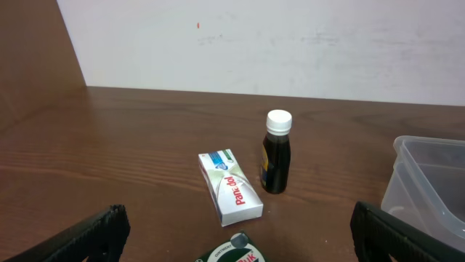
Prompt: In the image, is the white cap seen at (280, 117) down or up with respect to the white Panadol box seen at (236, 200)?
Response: up

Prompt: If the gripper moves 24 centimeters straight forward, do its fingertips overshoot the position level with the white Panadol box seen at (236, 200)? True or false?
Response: true

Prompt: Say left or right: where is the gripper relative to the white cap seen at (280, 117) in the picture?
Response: left

